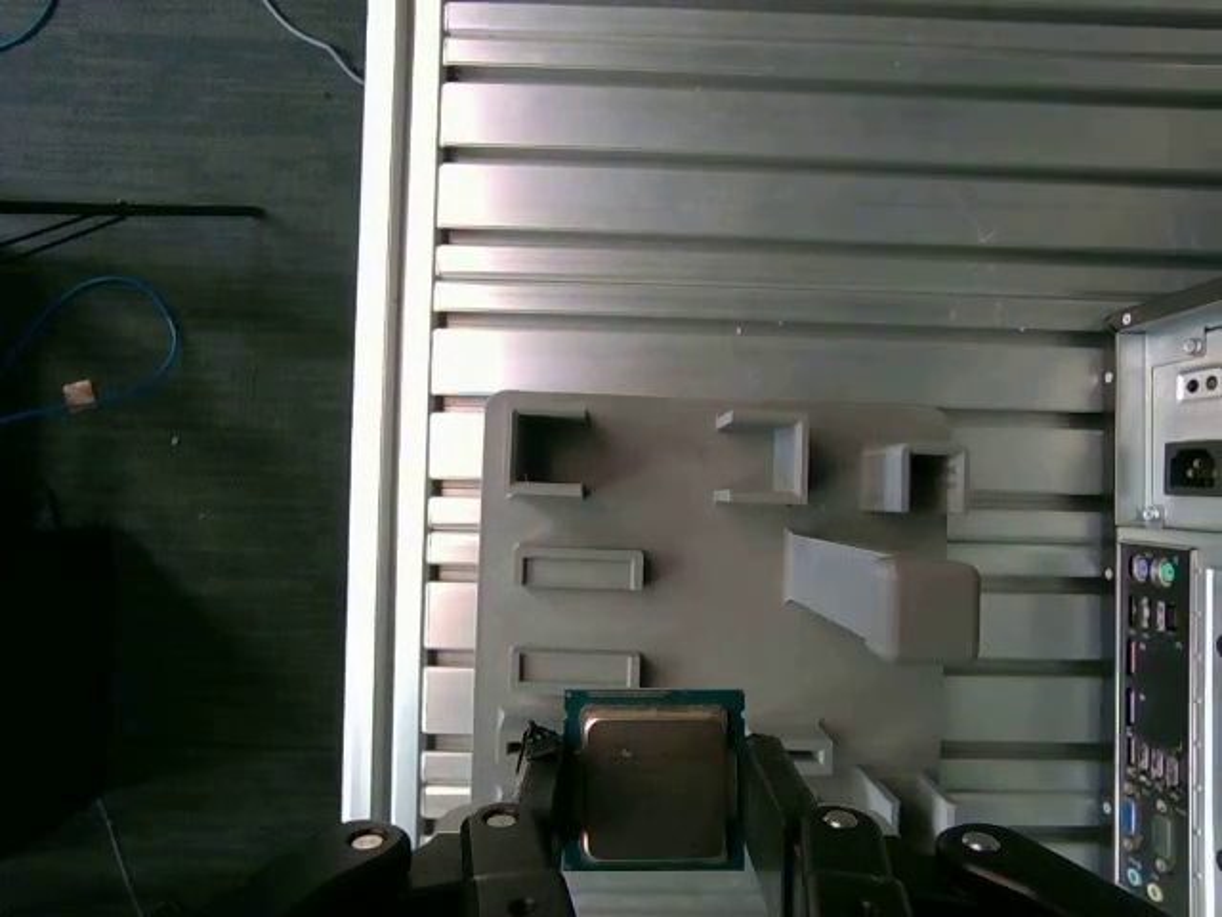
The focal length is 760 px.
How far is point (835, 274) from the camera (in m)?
0.36
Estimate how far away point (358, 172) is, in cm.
121.0
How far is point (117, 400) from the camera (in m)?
1.20
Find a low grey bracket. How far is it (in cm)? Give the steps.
Position in the image: (913, 606)
Edges: (871, 649), (888, 555)
Apparent span = √((888 − 871)² + (649 − 555)²) = 96 px
Real span ≈ 2.8 cm
Distance = focal length × real span / apparent span = 760 × 2.8 / 96 = 22.2 cm
